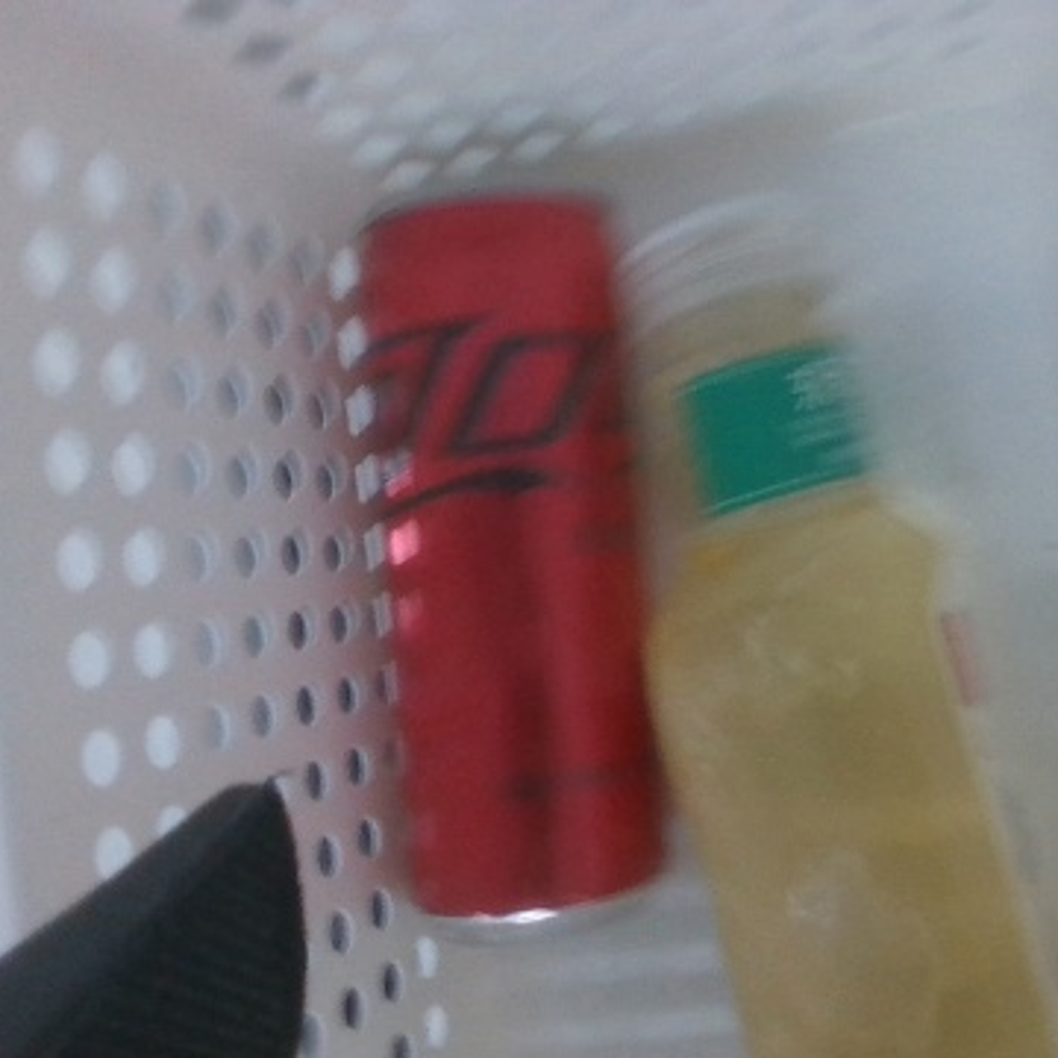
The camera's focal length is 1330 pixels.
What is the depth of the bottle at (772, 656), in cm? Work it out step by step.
True size ≈ 5.3 cm
Edges: (649, 684), (936, 619)
Size in the image = √((936 − 649)² + (684 − 619)²) = 294 px
Depth = focal length × true size / size in the image = 1330 × 5.3 / 294 = 24.0 cm
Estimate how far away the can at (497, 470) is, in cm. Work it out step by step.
True size ≈ 14.5 cm
Edges: (470, 197), (543, 925)
Size in the image = √((543 − 470)² + (925 − 197)²) = 732 px
Depth = focal length × true size / size in the image = 1330 × 14.5 / 732 = 26.3 cm
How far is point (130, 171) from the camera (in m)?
0.225
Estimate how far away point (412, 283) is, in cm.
26.8
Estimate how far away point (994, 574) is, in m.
0.286
